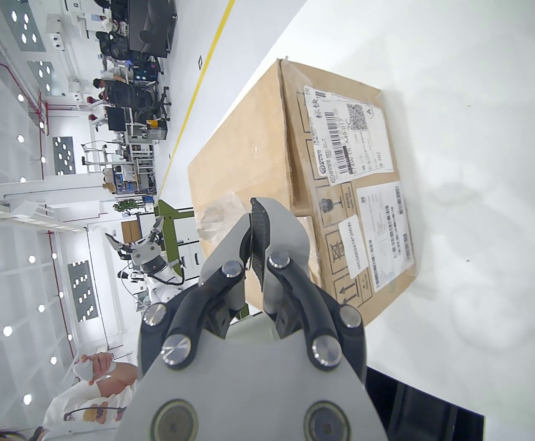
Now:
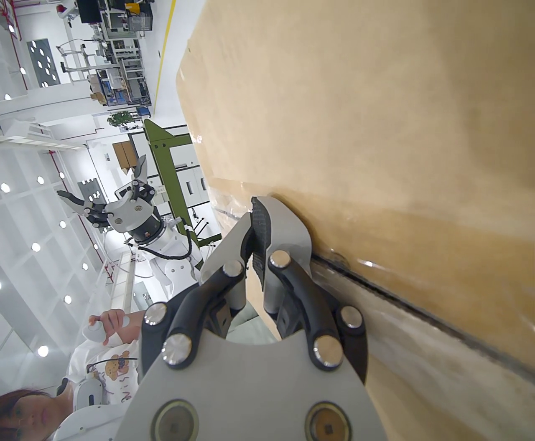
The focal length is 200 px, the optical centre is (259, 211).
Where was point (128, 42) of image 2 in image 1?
[144, 146]
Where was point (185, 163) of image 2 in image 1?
[182, 240]
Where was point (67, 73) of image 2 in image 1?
[85, 165]
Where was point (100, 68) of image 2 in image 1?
[116, 164]
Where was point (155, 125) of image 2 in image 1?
[165, 203]
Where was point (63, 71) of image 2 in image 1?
[83, 163]
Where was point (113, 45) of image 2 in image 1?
[131, 147]
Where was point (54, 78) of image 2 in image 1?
[70, 169]
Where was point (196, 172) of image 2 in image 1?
[191, 247]
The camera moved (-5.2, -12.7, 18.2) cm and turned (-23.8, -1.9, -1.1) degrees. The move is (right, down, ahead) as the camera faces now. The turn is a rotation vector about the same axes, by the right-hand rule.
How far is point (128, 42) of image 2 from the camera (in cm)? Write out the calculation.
In image 1: (144, 146)
Lens distortion: too large to triangulate
Depth ≈ 381.1 cm
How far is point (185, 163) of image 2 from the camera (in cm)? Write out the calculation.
In image 1: (182, 240)
Lens distortion: small
Corrected for the turn = (182, 240) rotated by (23.8, 1.9, 1.1) degrees = (188, 154)
Parallax in y = 154 − 163 = -9 px, too small to triangulate
Depth ≈ 165.3 cm
